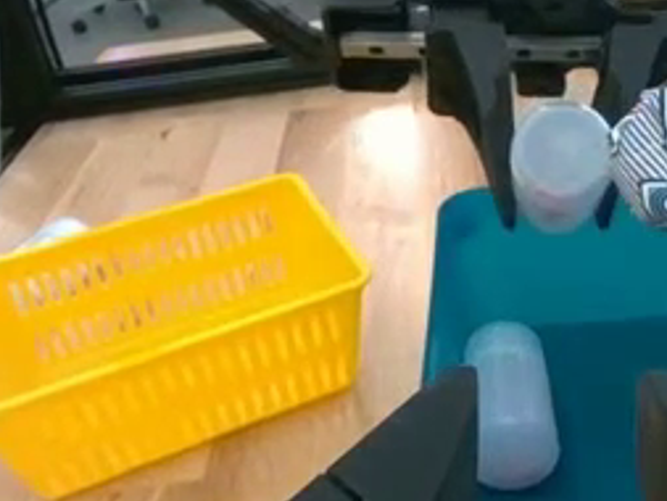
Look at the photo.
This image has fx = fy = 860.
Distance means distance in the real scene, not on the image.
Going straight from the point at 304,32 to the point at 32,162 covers 0.22 m.
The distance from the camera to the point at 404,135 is 0.58 m.
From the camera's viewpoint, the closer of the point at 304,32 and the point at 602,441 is the point at 602,441.
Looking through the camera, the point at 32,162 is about 0.65 m away.
